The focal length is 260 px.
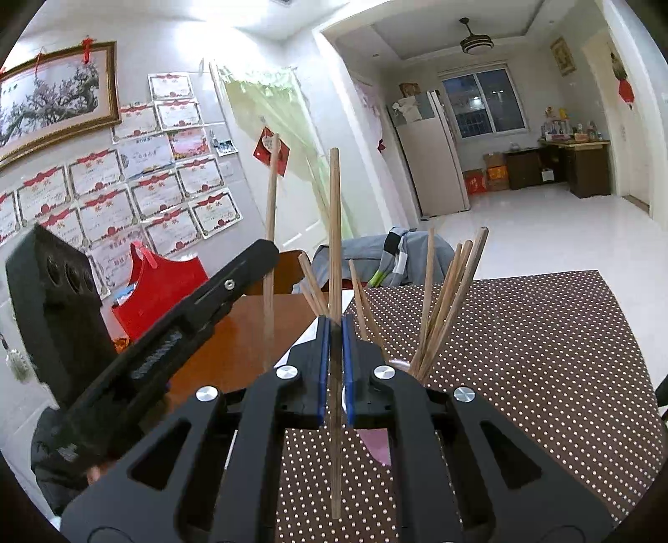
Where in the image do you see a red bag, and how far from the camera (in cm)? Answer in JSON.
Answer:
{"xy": [160, 288], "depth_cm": 74.4}

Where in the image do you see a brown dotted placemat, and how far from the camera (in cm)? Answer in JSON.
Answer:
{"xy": [522, 355], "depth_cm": 27.7}

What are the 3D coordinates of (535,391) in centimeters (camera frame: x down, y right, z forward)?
(16.7, 24.9, 21.5)

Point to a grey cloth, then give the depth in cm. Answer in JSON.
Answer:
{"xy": [401, 255], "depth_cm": 66.7}

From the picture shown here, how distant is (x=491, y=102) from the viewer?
3262 millimetres

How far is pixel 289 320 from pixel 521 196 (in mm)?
3873

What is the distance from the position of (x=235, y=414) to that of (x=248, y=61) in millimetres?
2156

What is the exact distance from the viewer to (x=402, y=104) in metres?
3.025

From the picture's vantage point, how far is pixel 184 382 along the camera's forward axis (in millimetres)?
483

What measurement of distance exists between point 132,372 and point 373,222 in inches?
90.95

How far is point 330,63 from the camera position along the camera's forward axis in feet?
5.920

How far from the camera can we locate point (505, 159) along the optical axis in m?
3.476

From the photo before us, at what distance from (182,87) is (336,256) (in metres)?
1.562

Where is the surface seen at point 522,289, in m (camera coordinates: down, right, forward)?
(0.063, 0.361, 0.400)

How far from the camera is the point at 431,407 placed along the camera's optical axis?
6.4 centimetres

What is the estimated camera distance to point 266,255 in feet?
0.478

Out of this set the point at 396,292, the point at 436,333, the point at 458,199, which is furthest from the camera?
the point at 458,199

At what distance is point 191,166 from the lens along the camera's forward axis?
110.7 cm

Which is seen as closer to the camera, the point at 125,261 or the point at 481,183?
the point at 125,261

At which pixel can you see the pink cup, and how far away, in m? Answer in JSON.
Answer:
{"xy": [378, 445], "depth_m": 0.204}

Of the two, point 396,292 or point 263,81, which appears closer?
point 396,292
